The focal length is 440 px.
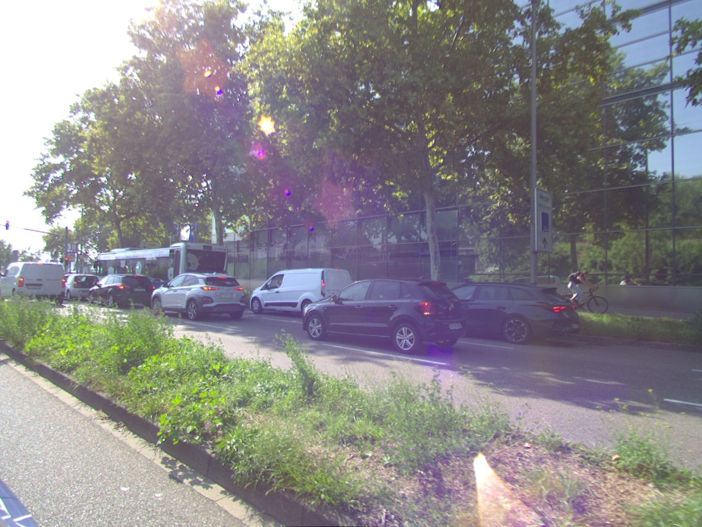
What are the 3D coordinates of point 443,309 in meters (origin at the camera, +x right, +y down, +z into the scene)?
(1.72, 0.84, 8.20)

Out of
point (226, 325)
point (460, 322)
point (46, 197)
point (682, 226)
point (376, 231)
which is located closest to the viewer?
point (460, 322)

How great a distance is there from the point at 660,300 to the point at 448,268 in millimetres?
20101

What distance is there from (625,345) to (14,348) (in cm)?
1291

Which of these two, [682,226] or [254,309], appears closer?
[254,309]

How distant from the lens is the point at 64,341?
25.1 feet

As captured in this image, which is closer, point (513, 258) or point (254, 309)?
point (254, 309)

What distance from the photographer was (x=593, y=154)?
1635 cm

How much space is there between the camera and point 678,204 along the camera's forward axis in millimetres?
19237

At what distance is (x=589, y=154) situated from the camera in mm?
16416

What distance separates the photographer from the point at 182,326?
12.4 meters

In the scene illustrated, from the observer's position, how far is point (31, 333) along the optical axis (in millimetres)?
7917

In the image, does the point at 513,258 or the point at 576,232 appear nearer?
the point at 576,232

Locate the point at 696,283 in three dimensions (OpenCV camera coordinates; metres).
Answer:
(14.36, 0.83, 18.81)

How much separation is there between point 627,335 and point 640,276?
35.7 ft

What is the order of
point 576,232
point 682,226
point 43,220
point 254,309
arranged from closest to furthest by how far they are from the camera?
point 254,309, point 682,226, point 576,232, point 43,220

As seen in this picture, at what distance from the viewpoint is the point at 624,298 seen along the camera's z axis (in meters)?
20.4

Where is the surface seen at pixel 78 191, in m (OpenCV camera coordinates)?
(-22.06, -5.62, 34.52)

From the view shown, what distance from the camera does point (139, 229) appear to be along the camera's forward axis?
4096cm

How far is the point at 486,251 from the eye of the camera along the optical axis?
185 ft

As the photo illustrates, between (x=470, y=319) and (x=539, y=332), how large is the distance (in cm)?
242

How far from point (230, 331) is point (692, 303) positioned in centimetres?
1897

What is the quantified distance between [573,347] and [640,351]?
1304 millimetres
